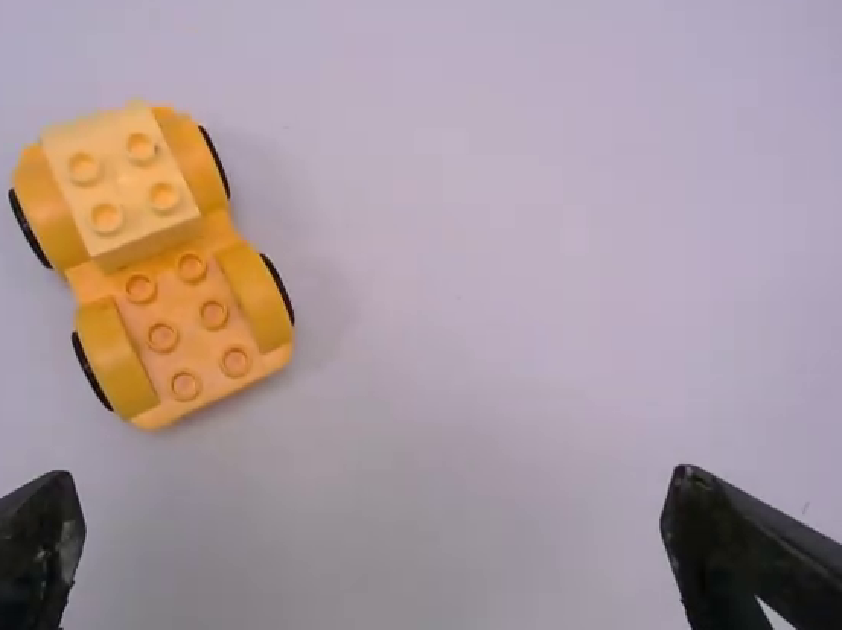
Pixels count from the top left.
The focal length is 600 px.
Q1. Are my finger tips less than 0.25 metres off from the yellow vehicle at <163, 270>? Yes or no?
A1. Yes.

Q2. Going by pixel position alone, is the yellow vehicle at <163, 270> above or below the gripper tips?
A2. Above.

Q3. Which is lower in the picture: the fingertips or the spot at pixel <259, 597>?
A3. The spot at pixel <259, 597>.

